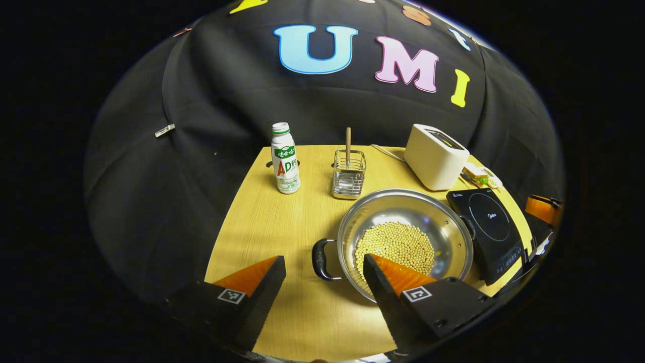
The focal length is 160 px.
(1) So which is further, the black side handle near x=319, y=258 or the small white bottle?
Solution: small white bottle
(2) I'm curious how wide the small white bottle is. In inches, please. No need to be exact. Leave out the unit.
Solution: 2
